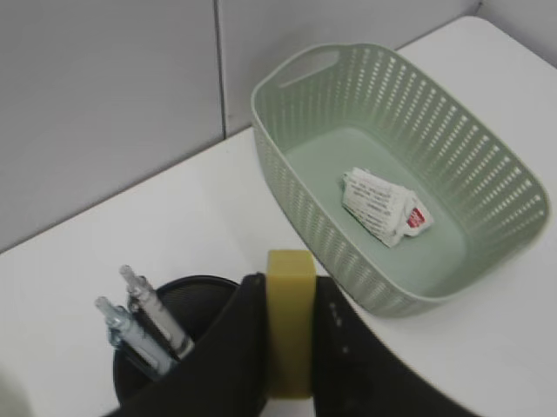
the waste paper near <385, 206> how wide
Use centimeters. 4.6
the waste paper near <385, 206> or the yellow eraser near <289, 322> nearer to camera yellow eraser
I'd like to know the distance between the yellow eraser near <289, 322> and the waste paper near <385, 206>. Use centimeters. 26.5
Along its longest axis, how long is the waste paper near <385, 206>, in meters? 0.079
